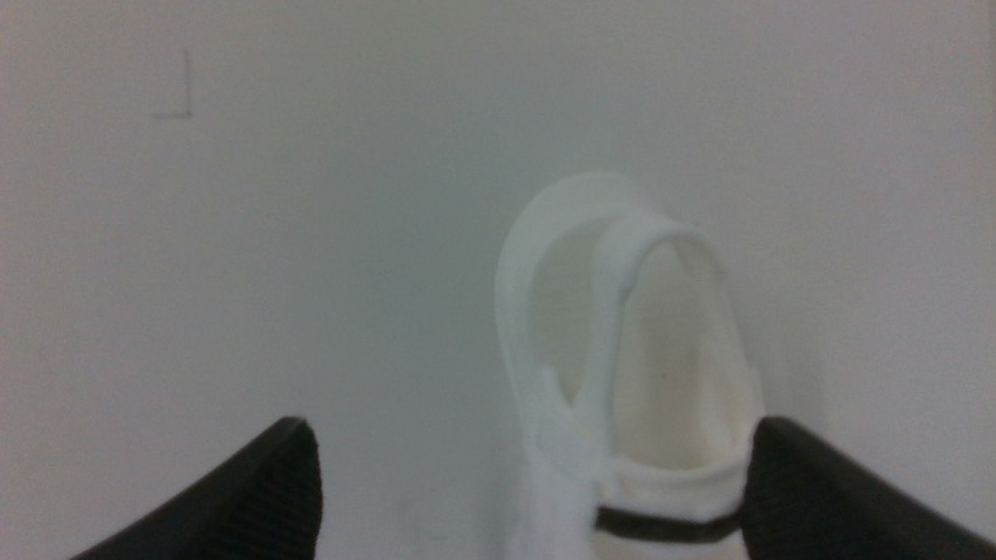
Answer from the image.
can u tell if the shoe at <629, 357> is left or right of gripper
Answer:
Right
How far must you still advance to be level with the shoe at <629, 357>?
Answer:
6.4 centimetres
